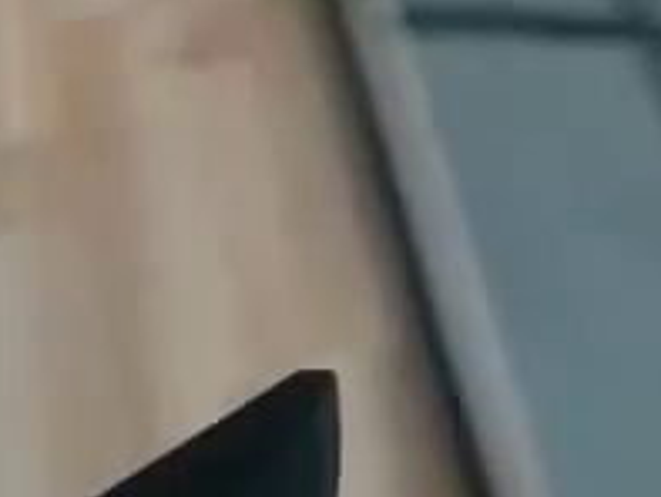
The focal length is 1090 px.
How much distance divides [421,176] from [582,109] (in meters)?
1.425

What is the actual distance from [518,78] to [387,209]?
1.410m

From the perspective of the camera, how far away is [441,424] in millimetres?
547

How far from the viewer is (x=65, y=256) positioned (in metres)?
0.534

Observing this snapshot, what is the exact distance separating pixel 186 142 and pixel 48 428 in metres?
0.168

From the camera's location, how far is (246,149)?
0.597 meters

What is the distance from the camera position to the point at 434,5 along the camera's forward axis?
6.476 ft

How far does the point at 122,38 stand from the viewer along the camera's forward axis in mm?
608

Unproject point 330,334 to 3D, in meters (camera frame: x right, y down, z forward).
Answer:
(0.002, 0.043, 0.555)

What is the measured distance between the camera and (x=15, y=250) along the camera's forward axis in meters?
0.528

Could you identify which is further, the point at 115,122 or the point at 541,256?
the point at 541,256

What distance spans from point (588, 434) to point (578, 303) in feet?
0.740

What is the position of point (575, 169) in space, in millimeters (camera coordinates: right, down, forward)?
(429, -138, 1869)

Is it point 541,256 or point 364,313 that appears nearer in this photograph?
point 364,313

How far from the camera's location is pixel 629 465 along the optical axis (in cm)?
159.7

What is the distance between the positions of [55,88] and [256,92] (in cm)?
10.5

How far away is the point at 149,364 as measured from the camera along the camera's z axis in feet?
1.703

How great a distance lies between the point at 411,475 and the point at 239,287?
125 mm

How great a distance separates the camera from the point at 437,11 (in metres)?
1.969

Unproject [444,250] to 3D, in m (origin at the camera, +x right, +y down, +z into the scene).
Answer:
(0.063, 0.001, 0.586)
